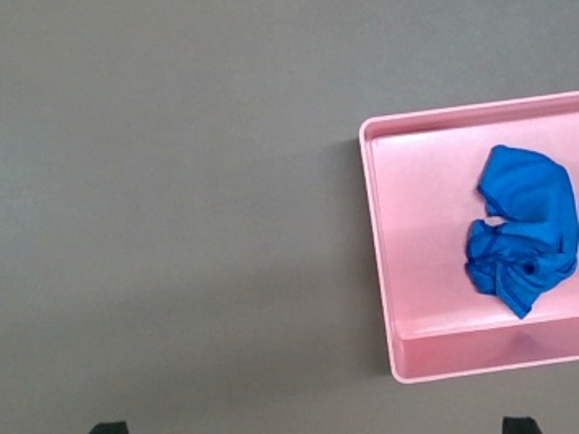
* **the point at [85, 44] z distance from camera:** 0.674 meters
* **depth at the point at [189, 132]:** 0.670 meters
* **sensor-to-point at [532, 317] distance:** 0.645 meters
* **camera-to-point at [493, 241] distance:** 0.620 meters
